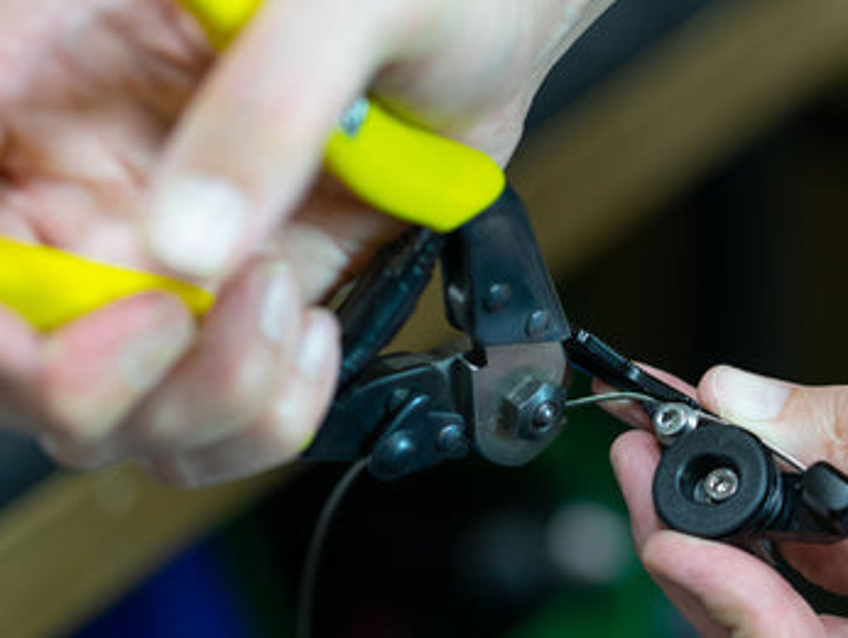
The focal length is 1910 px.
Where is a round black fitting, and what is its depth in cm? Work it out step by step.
Location: (719, 484)
Edges: (655, 479), (783, 489)
Size in pixels = sqrt((783 - 655)**2 + (489 - 479)**2) = 128 px
True size ~ 2.4 cm
Depth = focal length * true size / size in pixels = 1910 * 2.4 / 128 = 35.8 cm
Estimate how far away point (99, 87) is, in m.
0.393
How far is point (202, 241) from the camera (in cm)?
28.5
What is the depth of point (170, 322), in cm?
30.5
